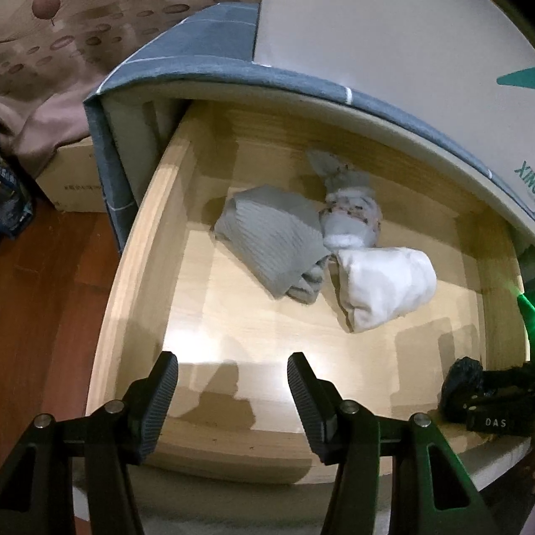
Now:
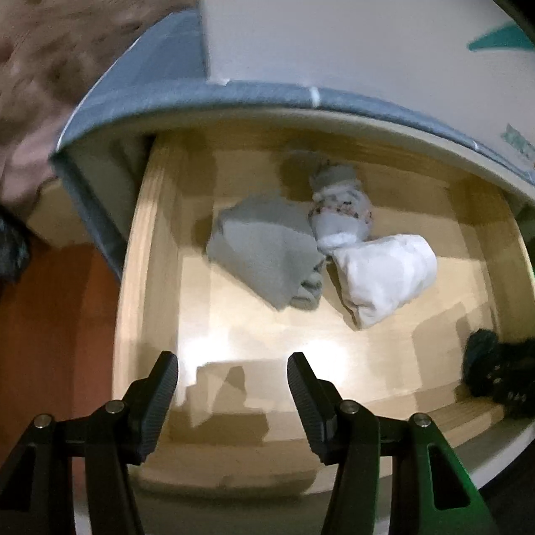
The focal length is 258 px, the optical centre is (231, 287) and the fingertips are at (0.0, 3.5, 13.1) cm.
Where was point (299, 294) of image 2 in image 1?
[298, 284]
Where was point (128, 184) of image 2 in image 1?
[151, 149]
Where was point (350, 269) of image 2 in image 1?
[352, 270]
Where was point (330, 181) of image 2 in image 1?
[345, 184]
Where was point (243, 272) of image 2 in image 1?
[246, 254]
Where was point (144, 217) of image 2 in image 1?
[162, 180]
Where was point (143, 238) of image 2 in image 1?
[157, 201]
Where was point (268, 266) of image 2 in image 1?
[273, 252]
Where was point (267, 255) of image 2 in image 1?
[274, 242]
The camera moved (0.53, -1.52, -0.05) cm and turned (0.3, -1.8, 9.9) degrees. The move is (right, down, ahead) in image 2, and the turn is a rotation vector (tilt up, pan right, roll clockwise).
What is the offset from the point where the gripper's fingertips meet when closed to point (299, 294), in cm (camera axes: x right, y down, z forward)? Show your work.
Match in image 1: (298, 284)
Lens distortion: small
Without the rotation = (298, 284) rotated by (-0.3, 1.8, -9.9) degrees = (305, 273)
Disparity in y = 273 - 294 = -21 px
Pixels from centre = 273 - 287 = -14 px
Depth = (focal length * move down - pixels from centre * move ahead) / disparity = (258 * (-1.52) - (-14) * (-0.05)) / (-21) = (-392.16 - 0.7) / (-21) = -392.86 / (-21) = 18.7 cm
Right of the camera = (x - centre x) * depth / focal length = (299 - 231) * 18.7 / 258 = 4.9 cm
Down from the camera = (y - centre y) * depth / focal length = (294 - 287) * 18.7 / 258 = 0.5 cm
Offset = (right, down, depth) - fingertips = (4.9, 0.5, 18.7) - (0.0, 3.5, 13.1) = (4.9, -3.0, 5.6) cm
Is that point where the fingertips would close? no
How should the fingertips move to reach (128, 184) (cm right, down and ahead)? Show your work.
Match in image 1: (151, 149)
Lens distortion: too large to triangulate
Depth by eye ~ 16.3 cm
Right of the camera ~ -7.4 cm
Down from the camera ~ -7.3 cm
Offset = (right, down, depth) - fingertips = (-7.4, -7.3, 16.3) - (0.0, 3.5, 13.1) = (-7.4, -10.8, 3.2) cm
Is that point where the fingertips would close? no
